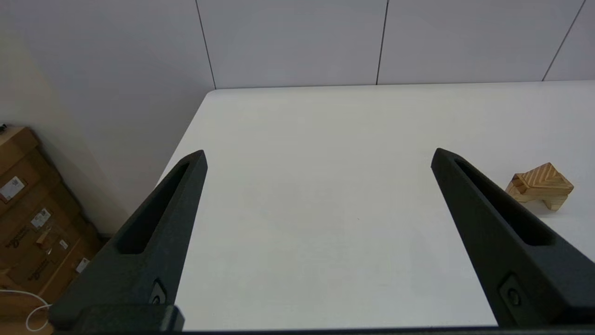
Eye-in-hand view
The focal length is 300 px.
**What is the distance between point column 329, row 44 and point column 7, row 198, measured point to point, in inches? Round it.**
about 40 in

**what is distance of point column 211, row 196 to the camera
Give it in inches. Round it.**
about 18 in

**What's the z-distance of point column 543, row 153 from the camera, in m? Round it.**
about 0.51 m

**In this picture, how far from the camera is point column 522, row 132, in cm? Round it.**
about 56 cm

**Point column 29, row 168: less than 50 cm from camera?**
no

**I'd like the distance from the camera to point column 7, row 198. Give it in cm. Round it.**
about 87 cm

